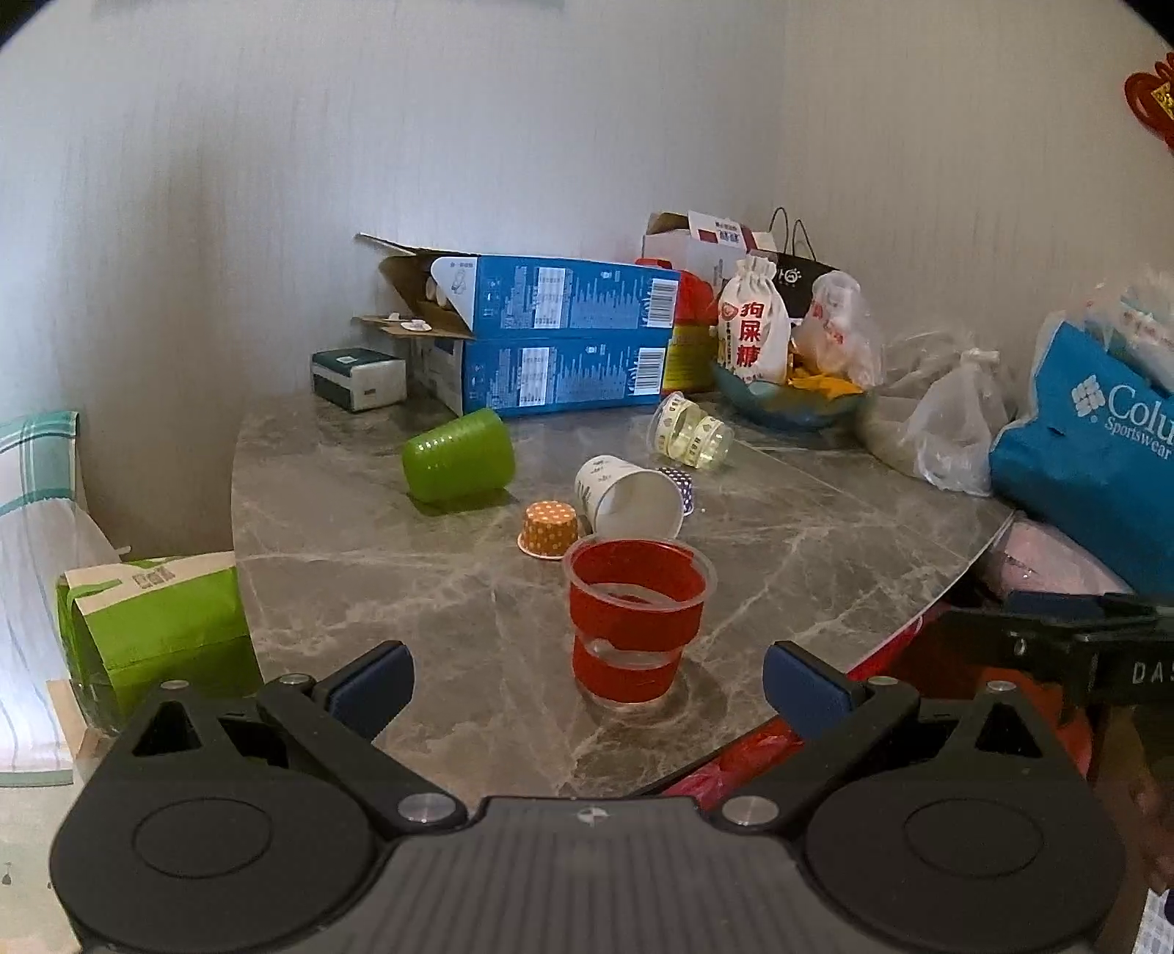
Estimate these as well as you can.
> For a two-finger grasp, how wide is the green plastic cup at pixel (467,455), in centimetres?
It measures about 6.5 cm.
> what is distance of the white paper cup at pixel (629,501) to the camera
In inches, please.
Close to 15.4 in.
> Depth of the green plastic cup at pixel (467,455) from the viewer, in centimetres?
It's about 45.2 cm away.
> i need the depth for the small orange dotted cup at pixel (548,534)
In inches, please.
Somewhere near 15.7 in.
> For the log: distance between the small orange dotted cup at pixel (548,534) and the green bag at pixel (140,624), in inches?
About 14.8 in apart.
